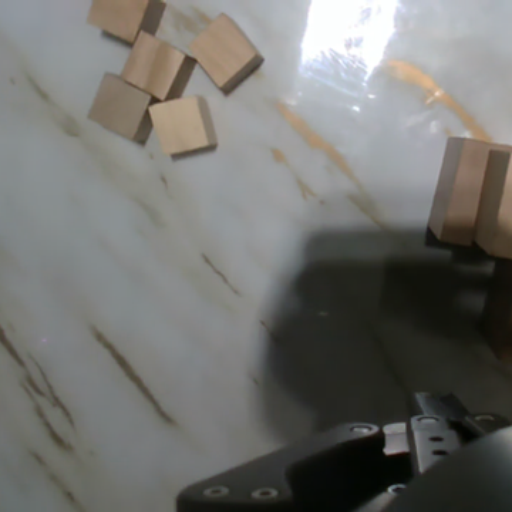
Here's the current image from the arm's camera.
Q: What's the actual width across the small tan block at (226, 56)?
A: 3.4 cm.
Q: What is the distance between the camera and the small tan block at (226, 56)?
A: 37.3 cm.
